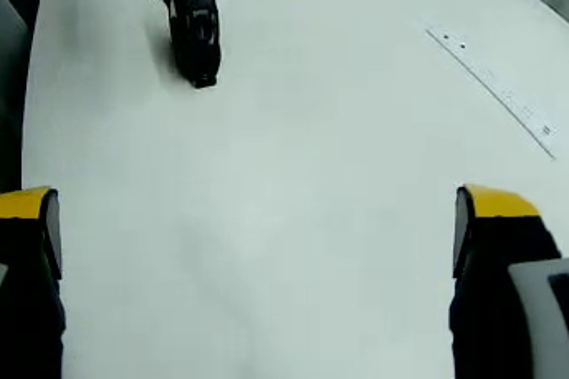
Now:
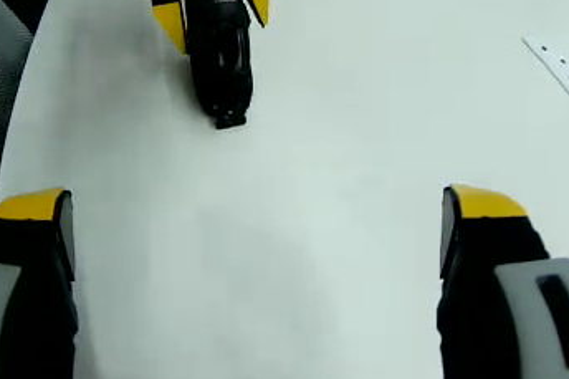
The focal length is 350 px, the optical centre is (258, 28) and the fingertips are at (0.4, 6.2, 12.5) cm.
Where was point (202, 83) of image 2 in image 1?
[185, 57]
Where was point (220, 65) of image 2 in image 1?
[201, 38]
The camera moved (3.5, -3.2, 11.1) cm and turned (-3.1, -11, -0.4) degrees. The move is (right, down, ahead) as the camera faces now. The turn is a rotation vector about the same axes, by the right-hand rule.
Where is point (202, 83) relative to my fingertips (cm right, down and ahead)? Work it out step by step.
Same point in image 1: (185, 57)
Lens distortion: small
With the camera's turn undone = (185, 57) rotated by (3.1, 11, 0.4) degrees = (253, 37)
Parallax in x = 253 − 202 = 51 px
Pixels from centre = 253 − 258 = -5 px
Depth = (focal length × move right − pixels from centre × move ahead) / parallax = (350 × 3.5 − (-5) × 11.1) / 51 = (1225 − (-55.5)) / 51 = 1280.5 / 51 = 25.1 cm
Right of the camera = (x − centre x) × depth / focal length = (202 − 258) × 25.1 / 350 = -4.0 cm
Down from the camera = (y − centre y) × depth / focal length = (83 − 28) × 25.1 / 350 = 3.9 cm
Offset = (right, down, depth) − fingertips = (-4.0, 3.9, 25.1) − (0.4, 6.2, 12.5) = (-4.4, -2.3, 12.6) cm
Would the fingertips close on that exact spot? no
